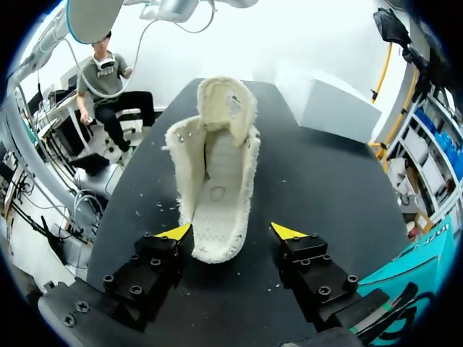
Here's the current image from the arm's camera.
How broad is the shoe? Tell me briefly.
Something like 8.6 centimetres.

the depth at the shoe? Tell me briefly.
Depth: 24.4 centimetres.

